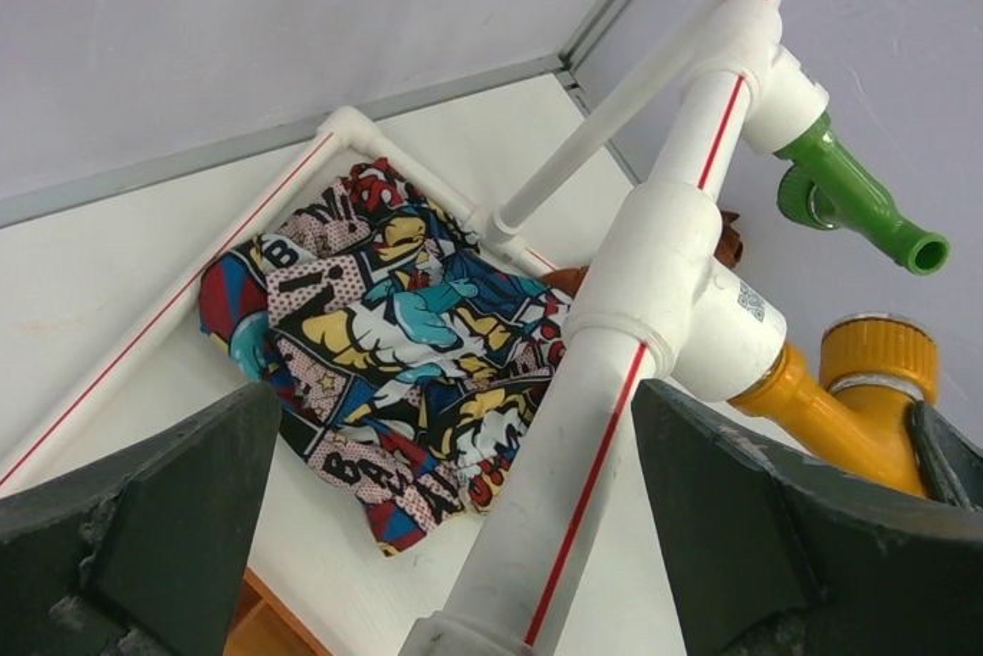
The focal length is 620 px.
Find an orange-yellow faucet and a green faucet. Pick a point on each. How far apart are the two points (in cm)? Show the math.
Orange-yellow faucet: pixel (840, 415), depth ~ 20.8 cm
Green faucet: pixel (831, 196), depth ~ 30.0 cm
Difference across the image ~ 10.5 cm
Depth difference = 30.0 - 20.8 = 9.2 cm
Distance = sqrt(difference across the image**2 + depth difference**2) = sqrt(10.5**2 + 9.2**2) = 14.0 cm
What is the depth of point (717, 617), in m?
0.102
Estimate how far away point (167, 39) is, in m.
0.467
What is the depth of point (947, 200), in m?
0.654
